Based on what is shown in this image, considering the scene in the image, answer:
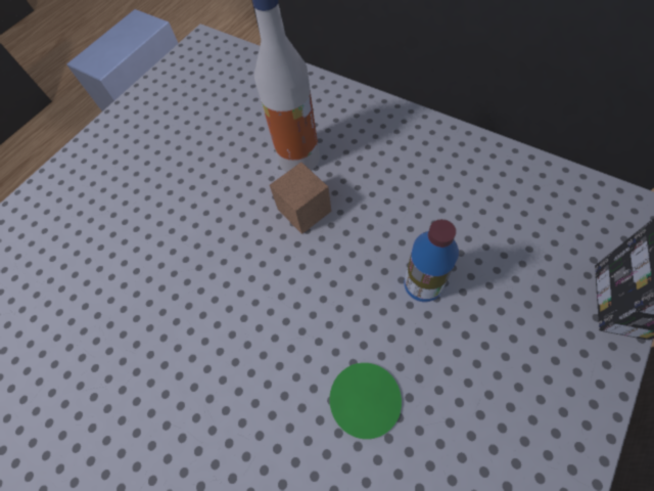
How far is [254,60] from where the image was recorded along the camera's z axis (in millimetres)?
863

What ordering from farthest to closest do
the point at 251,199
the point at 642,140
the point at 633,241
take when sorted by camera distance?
the point at 642,140
the point at 251,199
the point at 633,241

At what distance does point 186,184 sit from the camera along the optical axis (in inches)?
28.48

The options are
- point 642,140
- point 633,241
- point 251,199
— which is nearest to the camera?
point 633,241

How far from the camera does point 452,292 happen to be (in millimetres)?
593

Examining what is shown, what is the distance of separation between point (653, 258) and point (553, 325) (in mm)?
150

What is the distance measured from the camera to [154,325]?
60.5 centimetres

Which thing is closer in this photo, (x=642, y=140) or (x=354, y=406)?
(x=354, y=406)

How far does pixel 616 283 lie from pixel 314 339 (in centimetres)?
41.1

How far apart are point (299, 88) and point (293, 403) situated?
16.97 inches

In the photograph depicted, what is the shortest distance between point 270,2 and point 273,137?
21.4 cm

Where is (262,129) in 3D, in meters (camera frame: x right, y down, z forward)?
(-0.125, -0.223, 0.770)

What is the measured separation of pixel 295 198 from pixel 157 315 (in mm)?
275

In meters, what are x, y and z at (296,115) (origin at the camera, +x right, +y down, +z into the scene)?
(-0.045, -0.193, 0.593)

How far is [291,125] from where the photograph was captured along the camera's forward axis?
0.607 metres

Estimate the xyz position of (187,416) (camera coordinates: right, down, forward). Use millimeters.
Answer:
(-188, 231, 542)

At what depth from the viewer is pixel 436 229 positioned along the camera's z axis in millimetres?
458

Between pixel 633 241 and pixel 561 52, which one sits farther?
pixel 561 52

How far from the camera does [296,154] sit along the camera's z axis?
0.667m

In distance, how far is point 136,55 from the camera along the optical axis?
1.725 metres

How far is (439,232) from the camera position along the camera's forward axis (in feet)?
1.494

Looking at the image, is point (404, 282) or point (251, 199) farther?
point (251, 199)

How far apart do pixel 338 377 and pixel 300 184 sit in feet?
0.942
